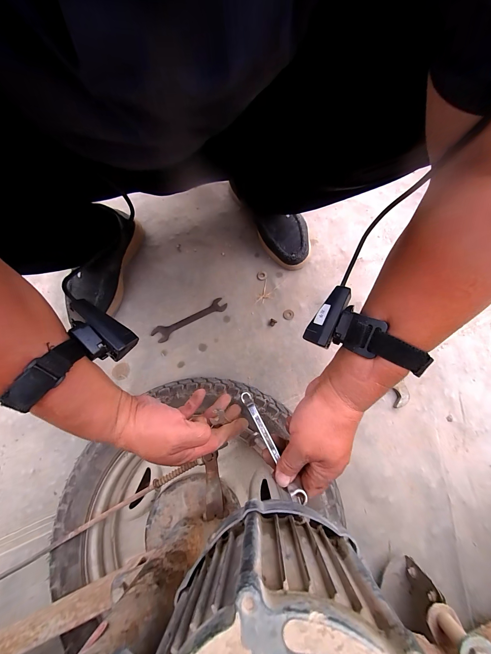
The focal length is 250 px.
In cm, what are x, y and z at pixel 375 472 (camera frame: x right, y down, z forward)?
(23.7, 26.5, 45.3)

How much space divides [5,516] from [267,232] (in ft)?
2.351

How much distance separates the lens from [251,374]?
50.0 cm

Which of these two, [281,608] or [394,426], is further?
[394,426]

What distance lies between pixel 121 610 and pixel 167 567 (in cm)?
5.9

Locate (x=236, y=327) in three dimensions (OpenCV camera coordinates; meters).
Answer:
(-0.019, 0.001, 0.519)

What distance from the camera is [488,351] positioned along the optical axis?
0.495 metres

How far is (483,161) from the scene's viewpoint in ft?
0.548

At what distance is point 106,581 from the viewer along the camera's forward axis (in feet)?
0.941

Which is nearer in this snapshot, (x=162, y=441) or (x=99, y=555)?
(x=162, y=441)

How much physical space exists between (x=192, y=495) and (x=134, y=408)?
0.210m

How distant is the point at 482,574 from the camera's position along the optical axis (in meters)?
0.406

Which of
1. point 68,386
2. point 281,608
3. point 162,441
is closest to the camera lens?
point 281,608

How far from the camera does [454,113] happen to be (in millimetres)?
154

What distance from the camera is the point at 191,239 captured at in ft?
1.838

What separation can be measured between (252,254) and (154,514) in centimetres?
50.2

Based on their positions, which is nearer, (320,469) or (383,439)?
(320,469)

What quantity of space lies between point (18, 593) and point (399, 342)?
27.98 inches

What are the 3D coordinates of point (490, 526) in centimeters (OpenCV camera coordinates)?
(41.7, 34.0, 42.4)

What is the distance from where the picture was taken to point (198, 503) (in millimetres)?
370

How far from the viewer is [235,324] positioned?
20.53 inches

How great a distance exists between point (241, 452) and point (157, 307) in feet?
1.090

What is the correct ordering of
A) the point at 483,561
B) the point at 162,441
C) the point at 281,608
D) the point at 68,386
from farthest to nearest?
the point at 483,561, the point at 162,441, the point at 68,386, the point at 281,608
